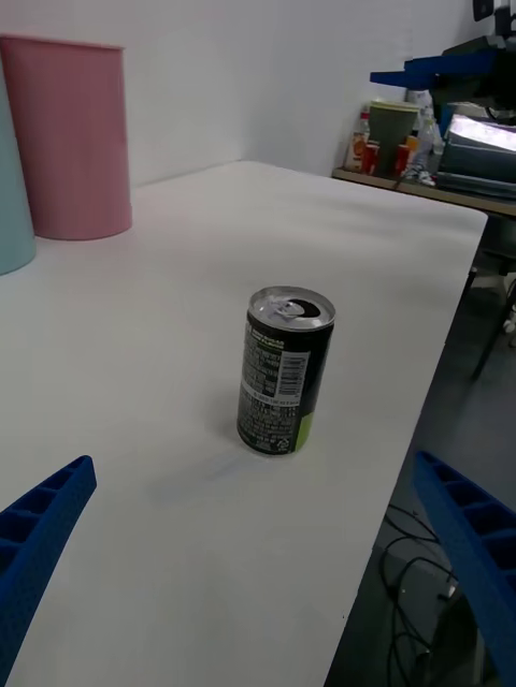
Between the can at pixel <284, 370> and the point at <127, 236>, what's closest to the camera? The can at pixel <284, 370>
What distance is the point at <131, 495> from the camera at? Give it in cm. 25.1 cm
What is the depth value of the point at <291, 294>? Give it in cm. 26.7 cm
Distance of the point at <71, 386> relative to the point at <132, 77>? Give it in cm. 62.0 cm
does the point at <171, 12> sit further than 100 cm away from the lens Nope
